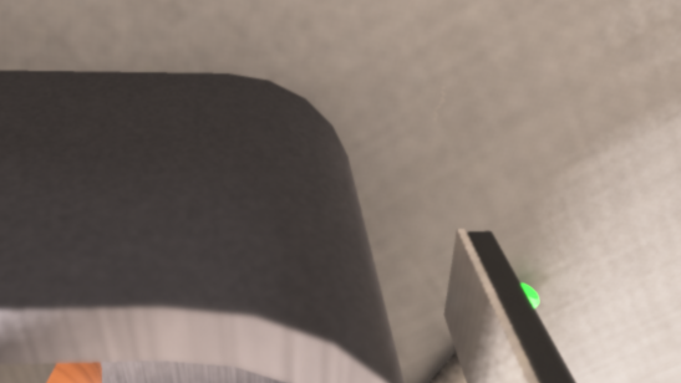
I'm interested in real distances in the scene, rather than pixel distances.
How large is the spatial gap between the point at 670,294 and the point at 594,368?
0.110 feet

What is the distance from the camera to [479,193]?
0.431 feet

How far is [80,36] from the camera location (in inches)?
4.07

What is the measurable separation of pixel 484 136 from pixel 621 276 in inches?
2.53

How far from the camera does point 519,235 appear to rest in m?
0.139

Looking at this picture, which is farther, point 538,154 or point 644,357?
point 644,357

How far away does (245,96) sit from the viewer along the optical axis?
0.330ft

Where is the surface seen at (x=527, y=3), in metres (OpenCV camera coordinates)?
(0.038, -0.038, 0.109)

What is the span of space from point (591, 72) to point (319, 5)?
0.062m

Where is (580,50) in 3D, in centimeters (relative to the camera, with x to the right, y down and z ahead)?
(5.2, -3.0, 11.5)

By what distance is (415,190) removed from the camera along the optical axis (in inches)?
5.09

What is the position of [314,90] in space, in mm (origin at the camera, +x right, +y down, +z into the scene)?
(-6, -22, 114)

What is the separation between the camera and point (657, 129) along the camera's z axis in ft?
0.418

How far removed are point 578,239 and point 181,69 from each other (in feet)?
0.358

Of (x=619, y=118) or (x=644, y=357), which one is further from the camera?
(x=644, y=357)

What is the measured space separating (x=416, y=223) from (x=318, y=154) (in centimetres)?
4.9

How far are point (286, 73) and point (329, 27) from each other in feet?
0.043

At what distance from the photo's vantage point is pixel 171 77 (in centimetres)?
10.6

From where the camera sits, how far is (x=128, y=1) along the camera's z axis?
0.101m

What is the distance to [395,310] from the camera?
0.149 metres
